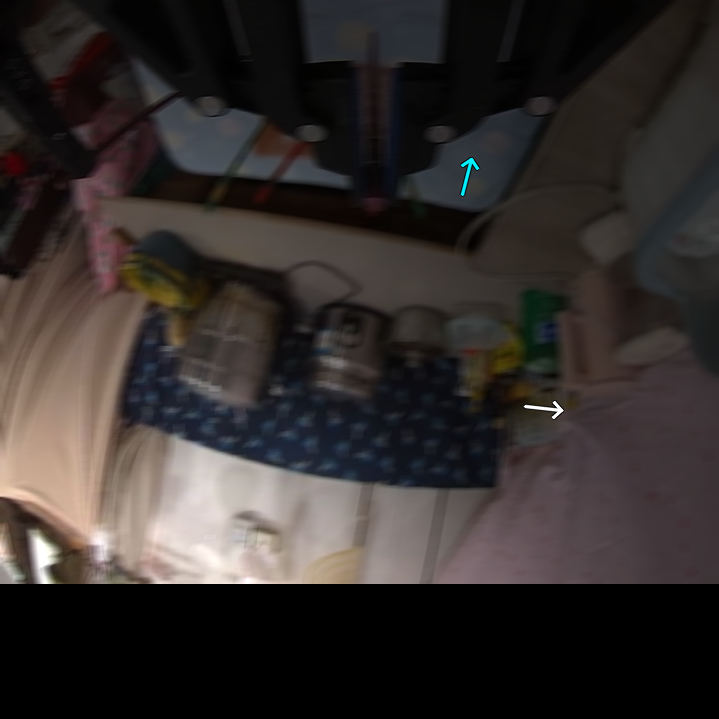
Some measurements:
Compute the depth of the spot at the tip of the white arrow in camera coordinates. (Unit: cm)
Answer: 81.8 cm
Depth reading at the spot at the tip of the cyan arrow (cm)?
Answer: 48.0 cm
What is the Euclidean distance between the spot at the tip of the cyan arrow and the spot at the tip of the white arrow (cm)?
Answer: 80.5 cm
